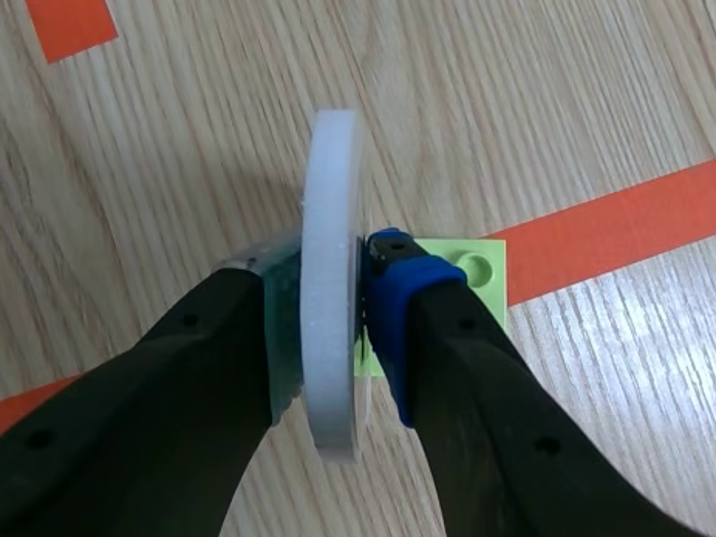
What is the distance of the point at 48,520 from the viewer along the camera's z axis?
59mm

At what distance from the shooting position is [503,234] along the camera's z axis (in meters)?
0.168

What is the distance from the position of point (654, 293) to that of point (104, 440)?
151 millimetres

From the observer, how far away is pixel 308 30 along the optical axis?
0.561ft

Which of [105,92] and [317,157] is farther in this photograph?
[105,92]

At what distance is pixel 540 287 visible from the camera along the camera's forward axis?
16.7 centimetres

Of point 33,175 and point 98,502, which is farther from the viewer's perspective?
point 33,175

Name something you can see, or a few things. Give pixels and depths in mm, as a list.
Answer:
- upright white card [334, 201]: 94 mm

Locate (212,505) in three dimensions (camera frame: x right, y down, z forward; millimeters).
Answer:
(-22, 35, 94)

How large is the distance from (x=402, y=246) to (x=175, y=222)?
0.255ft

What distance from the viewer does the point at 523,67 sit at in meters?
0.170

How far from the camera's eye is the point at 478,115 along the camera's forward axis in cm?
17.0

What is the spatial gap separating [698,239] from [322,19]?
0.126 meters

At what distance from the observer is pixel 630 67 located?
170 millimetres

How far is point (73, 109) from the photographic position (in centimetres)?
17.0

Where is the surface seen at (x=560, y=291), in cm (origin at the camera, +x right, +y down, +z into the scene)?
(5.7, 0.7, 16.7)

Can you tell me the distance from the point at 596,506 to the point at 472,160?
0.124 m

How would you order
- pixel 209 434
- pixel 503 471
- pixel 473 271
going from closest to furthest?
1. pixel 503 471
2. pixel 209 434
3. pixel 473 271
